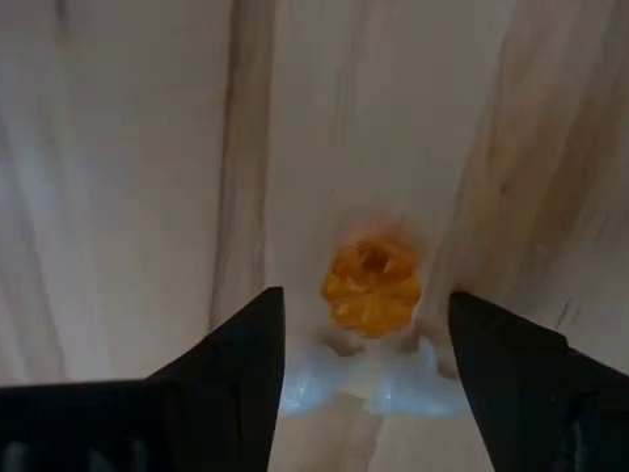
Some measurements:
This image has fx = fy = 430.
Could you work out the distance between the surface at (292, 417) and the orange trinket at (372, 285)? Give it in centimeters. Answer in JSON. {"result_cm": 6.3}
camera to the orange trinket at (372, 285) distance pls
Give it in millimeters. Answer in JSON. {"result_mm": 97}
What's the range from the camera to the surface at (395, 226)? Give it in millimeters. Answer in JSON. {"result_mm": 95}
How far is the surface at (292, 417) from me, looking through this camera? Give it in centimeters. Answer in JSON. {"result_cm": 13.4}
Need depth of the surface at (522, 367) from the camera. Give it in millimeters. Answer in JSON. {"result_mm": 70}
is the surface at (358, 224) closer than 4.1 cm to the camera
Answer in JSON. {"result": false}
